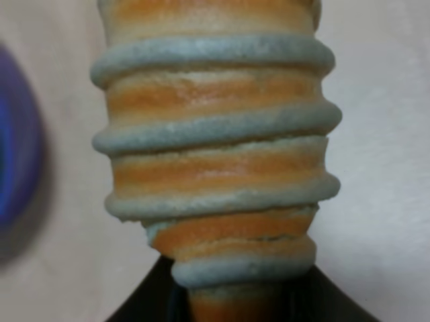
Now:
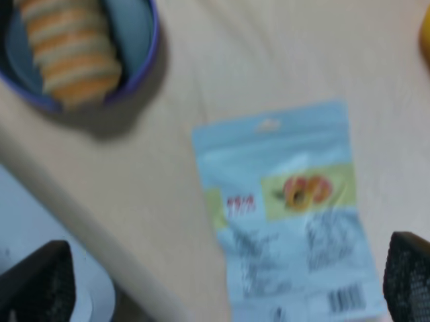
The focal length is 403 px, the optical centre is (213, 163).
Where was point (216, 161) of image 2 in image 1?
out of view
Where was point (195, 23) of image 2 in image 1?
[107, 173]
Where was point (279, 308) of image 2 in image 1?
out of view
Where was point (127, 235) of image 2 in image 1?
out of view
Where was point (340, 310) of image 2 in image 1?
out of view
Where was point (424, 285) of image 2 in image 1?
on the gripper
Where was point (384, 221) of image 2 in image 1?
out of view
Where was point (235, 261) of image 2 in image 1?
out of view
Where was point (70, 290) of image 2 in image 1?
on the gripper
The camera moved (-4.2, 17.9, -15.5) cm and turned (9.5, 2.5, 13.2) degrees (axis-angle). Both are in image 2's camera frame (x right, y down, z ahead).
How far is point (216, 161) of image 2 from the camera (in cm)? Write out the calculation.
In image 1: out of view, so can't triangulate
Depth by eye ≈ 35.3 cm
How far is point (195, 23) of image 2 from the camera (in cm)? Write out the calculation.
In image 1: (107, 173)
Lens distortion: small
With the camera's turn undone = (107, 173) rotated by (-9.5, -2.5, -13.2) degrees = (99, 268)
Shift in y = 268 − 23 = 245 px
Pixels from centre = 268 − 163 = 105 px
Depth = (focal length × move down − pixels from centre × move ahead) ÷ shift = (403 × 17.9 − 105 × (-15.5)) ÷ 245 = (7213.7 − (-1627.5)) ÷ 245 = 8841.2 ÷ 245 = 36.1 cm
